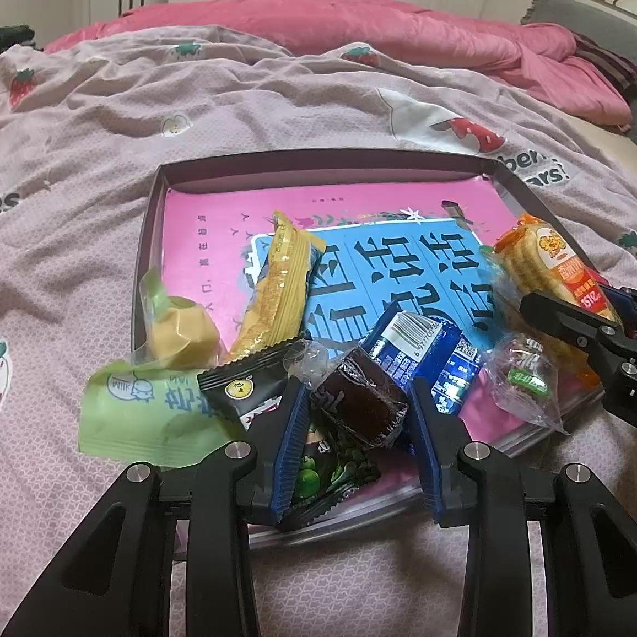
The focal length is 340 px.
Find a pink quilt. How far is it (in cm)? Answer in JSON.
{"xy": [532, 58], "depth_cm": 76.6}
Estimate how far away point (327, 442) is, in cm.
12.2
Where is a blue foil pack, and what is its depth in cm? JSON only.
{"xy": [409, 344], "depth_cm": 15.1}
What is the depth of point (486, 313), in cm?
20.8
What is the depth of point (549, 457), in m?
0.157
